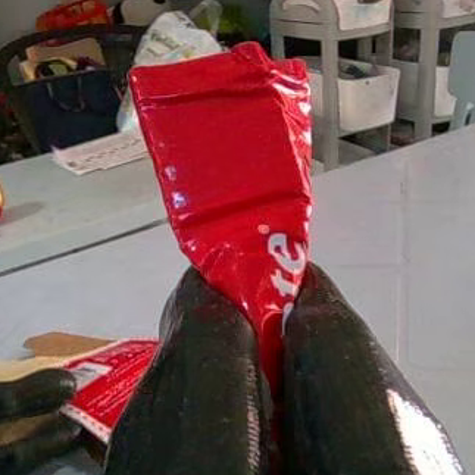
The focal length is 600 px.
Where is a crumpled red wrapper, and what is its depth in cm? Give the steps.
Pixel: (230, 181)
Edge pixels: (174, 231), (312, 200)
Size in pixels = sqrt((312 - 174)^2 + (231 - 200)^2) = 141 px
True size: about 2.1 cm
Depth = focal length * true size / size in pixels = 600 * 2.1 / 141 = 8.9 cm
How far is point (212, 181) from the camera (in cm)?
8.8
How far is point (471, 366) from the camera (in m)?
0.294
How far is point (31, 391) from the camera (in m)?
0.223
